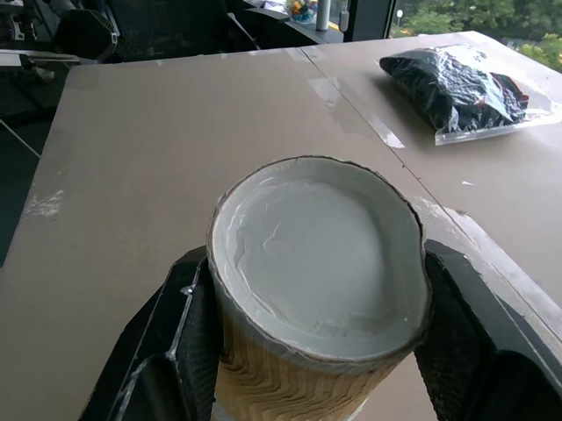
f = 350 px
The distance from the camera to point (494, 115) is 38.0 centimetres.
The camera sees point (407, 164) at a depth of 37.2 centimetres.
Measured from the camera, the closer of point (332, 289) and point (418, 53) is point (332, 289).
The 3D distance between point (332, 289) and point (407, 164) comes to 33.0 centimetres.
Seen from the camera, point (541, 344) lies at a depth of 5.9 centimetres.
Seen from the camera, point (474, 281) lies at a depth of 6.9 centimetres.
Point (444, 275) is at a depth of 7.3 centimetres.
